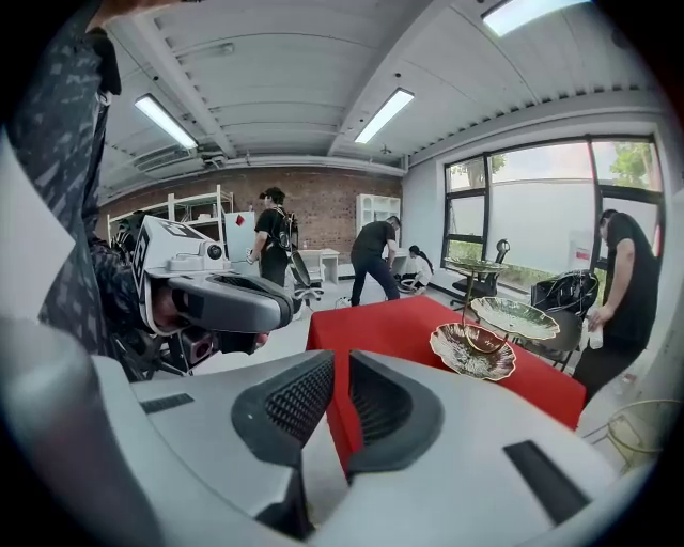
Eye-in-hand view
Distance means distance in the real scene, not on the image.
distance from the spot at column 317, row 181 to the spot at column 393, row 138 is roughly 1.77 m
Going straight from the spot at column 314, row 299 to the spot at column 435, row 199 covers 3.06 m.
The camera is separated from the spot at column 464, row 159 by 2.24 m.
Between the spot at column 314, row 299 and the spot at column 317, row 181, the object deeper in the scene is the spot at column 317, row 181.
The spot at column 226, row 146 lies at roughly 2.09 m from the camera.
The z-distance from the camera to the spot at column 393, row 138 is 2.47 m.
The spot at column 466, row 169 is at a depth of 2.30 m.
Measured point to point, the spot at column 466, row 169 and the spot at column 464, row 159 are 0.19 m apart.
